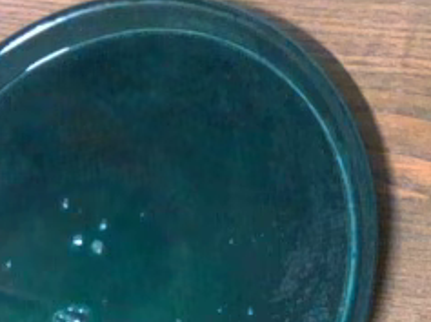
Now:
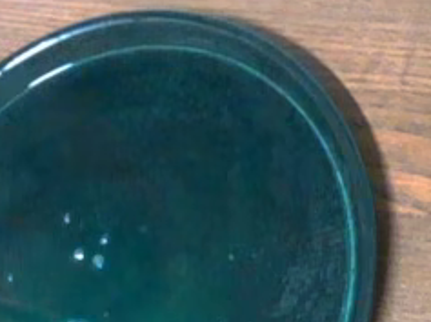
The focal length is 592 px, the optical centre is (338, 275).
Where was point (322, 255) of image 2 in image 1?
[323, 240]
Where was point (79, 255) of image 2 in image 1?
[77, 241]
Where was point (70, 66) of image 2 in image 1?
[67, 49]
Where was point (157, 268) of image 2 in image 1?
[156, 253]
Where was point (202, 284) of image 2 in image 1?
[202, 269]
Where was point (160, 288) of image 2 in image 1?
[160, 273]
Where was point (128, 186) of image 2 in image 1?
[126, 171]
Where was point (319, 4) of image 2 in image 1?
out of view
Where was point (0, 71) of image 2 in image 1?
out of view
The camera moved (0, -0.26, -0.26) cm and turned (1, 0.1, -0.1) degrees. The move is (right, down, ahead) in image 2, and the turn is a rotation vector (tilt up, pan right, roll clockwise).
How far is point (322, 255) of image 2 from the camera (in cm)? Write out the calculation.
In image 1: (323, 240)
Lens distortion: small
Corrected for the turn = (323, 240) rotated by (-1, -0.1, 0.1) degrees = (322, 250)
Shift in y = 250 − 255 = -5 px, too small to triangulate
Depth ≈ 34.6 cm
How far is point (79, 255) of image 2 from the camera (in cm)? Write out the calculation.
In image 1: (77, 241)
Lens distortion: small
Corrected for the turn = (77, 241) rotated by (-1, -0.1, 0.1) degrees = (76, 251)
Shift in y = 251 − 255 = -4 px, too small to triangulate
Depth ≈ 38.4 cm
